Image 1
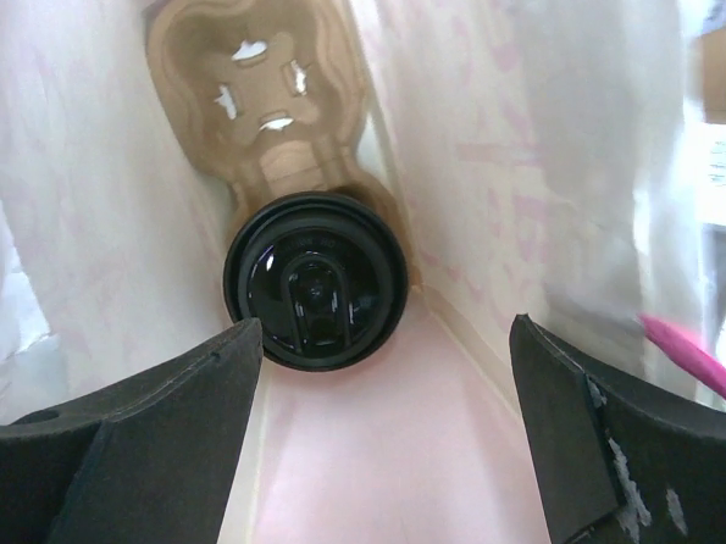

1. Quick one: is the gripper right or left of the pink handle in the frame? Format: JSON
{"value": "left"}
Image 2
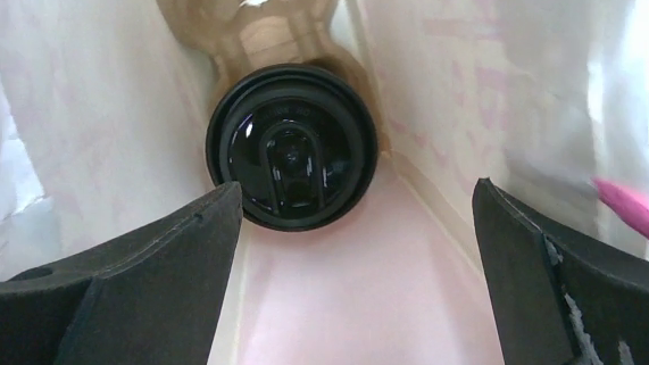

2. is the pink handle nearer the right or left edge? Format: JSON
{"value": "right"}
